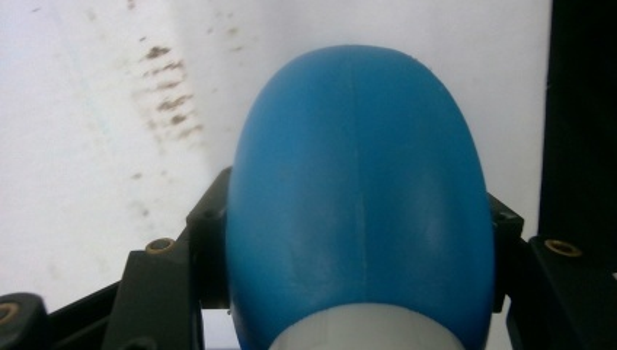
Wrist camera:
What's the range from the camera to the point at (430, 239), in centimeters?
6.5 centimetres
What's the spatial distance between the point at (430, 239) and the point at (482, 245), in centimeters?
1.4 centimetres
Which one is closer to the lens, the point at (53, 64) or the point at (482, 245), in this image?
the point at (482, 245)
depth check: the point at (245, 232) beyond the point at (223, 140)?
no
Give me the range from the camera to the point at (267, 325). In centimeters, please.
6.5 centimetres
What is the distance between the point at (267, 325) and the point at (386, 248), measured point to point, in centimeters?
2.9 centimetres
please estimate depth for the point at (386, 248)
In centimeters, please.
6.4 centimetres
